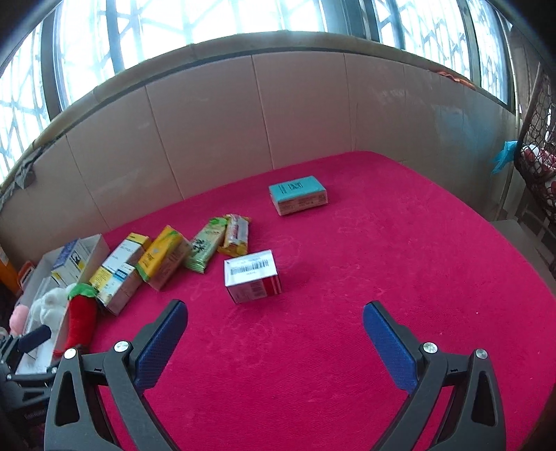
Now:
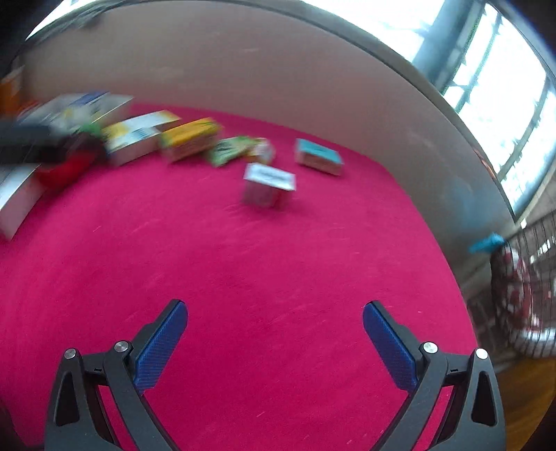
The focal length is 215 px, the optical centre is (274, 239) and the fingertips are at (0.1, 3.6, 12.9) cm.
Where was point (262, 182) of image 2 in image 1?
[243, 281]
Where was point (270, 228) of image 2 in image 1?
[275, 321]
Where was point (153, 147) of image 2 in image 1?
[137, 281]
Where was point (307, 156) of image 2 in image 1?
[285, 204]
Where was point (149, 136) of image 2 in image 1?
[128, 273]
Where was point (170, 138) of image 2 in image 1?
[145, 268]
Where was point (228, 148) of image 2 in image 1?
[203, 246]
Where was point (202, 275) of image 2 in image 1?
[229, 401]
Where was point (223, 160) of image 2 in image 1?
[203, 263]
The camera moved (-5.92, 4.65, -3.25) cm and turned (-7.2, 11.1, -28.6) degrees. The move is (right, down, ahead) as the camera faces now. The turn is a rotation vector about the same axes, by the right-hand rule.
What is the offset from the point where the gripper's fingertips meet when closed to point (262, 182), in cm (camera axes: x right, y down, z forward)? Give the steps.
Match in image 1: (243, 281)
Lens distortion: small
Corrected for the turn = (243, 281) rotated by (7.2, -11.1, 28.6) degrees = (190, 225)
Disparity in x = 190 - 262 = -72 px
Pixels from centre = 190 - 274 = -84 px
Depth = (focal length × move right - pixels from centre × move ahead) / disparity = (215 × (-5.92) - (-84) × (-3.25)) / (-72) = (-1272.8 - 273) / (-72) = -1545.8 / (-72) = 21.5 cm
Right of the camera ≈ -1.3 cm
Down from the camera ≈ -5.9 cm
From the fingertips = (right, down, depth) - fingertips = (-1.3, -5.9, 21.5) - (0.1, 3.6, 12.9) = (-1.4, -9.5, 8.6) cm
If I closed now, would that point be between the fingertips? no
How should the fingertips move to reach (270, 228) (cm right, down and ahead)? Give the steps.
Match in image 1: (275, 321)
Lens distortion: small
Corrected for the turn = (275, 321) rotated by (7.2, -11.1, 28.6) degrees = (202, 275)
Disparity in x = 202 - 270 = -68 px
Pixels from centre = 202 - 274 = -72 px
Depth = (focal length × move right - pixels from centre × move ahead) / disparity = (215 × (-5.92) - (-72) × (-3.25)) / (-68) = (-1272.8 - 234) / (-68) = -1506.8 / (-68) = 22.2 cm
Right of the camera = (x - centre x) × depth / focal length = (270 - 274) × 22.2 / 215 = -0.4 cm
Down from the camera = (y - centre y) × depth / focal length = (228 - 239) × 22.2 / 215 = -1.1 cm
From the fingertips = (right, down, depth) - fingertips = (-0.4, -1.1, 22.2) - (0.1, 3.6, 12.9) = (-0.5, -4.7, 9.3) cm
If I closed now, would that point be between the fingertips? no
